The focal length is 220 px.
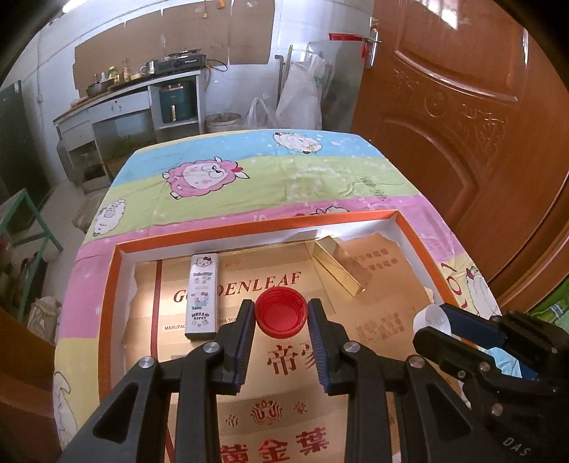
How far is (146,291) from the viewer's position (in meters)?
0.17

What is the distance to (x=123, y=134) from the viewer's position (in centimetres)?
123.9

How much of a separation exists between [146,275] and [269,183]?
0.637 ft

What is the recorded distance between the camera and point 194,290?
162mm

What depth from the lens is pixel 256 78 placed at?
1.38 meters

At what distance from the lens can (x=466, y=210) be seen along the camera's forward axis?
0.42 meters

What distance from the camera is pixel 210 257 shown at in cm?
18.7

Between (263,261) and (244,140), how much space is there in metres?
0.29

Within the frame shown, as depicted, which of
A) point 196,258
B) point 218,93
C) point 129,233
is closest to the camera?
point 196,258

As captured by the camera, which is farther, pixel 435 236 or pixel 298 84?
pixel 298 84

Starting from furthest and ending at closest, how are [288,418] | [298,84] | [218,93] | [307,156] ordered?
1. [218,93]
2. [298,84]
3. [307,156]
4. [288,418]

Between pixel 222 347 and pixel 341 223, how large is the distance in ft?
0.57

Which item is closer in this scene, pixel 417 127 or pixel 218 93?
pixel 417 127

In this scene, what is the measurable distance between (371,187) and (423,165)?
0.41 m

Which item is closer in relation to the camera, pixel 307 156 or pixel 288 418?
pixel 288 418

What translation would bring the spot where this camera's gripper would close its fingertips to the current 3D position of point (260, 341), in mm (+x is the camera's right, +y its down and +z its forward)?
(-17, 34, 22)

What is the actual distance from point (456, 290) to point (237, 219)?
276mm

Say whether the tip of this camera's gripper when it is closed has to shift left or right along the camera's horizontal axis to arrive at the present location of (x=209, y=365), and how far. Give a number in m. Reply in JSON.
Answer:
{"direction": "left", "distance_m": 0.027}

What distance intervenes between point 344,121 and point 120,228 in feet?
4.63

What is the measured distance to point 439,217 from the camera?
289mm

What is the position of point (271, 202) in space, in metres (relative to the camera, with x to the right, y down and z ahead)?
(-0.014, -0.057, 0.263)

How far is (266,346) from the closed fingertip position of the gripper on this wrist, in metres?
0.04

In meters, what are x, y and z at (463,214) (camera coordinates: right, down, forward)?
(0.486, -0.094, 0.434)

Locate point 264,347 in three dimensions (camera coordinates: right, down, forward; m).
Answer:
(-0.013, 0.072, 0.150)

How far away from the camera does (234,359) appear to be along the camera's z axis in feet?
0.24

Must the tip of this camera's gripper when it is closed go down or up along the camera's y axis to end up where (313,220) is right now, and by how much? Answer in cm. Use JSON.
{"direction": "up", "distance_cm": 6.2}

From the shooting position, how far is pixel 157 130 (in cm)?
117.6
